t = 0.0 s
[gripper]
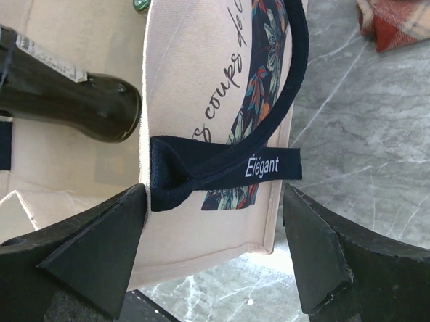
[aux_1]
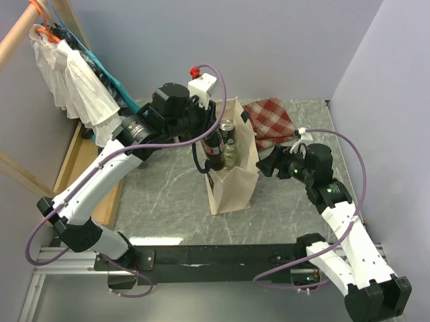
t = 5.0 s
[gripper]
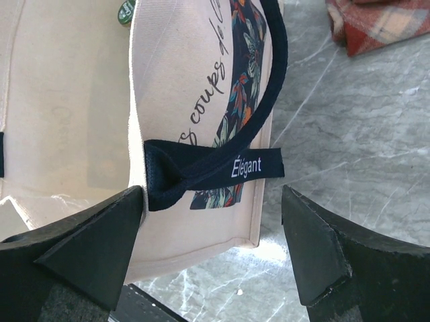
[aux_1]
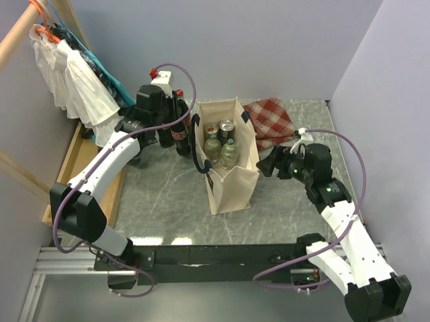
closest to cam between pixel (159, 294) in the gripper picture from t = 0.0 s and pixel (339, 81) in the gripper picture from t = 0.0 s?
pixel (339, 81) in the gripper picture from t = 0.0 s

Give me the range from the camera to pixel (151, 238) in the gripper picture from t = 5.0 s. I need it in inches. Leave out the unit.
7.0

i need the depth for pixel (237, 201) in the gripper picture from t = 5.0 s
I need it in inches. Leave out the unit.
12.4

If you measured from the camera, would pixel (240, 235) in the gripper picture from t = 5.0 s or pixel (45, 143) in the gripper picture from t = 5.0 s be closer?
pixel (45, 143) in the gripper picture from t = 5.0 s

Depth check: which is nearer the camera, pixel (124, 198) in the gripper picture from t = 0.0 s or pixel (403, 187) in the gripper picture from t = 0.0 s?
pixel (124, 198) in the gripper picture from t = 0.0 s

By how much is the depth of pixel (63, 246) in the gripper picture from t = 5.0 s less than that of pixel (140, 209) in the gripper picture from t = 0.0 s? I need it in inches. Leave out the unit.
2.5

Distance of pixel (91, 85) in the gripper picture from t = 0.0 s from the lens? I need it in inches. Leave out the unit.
9.0

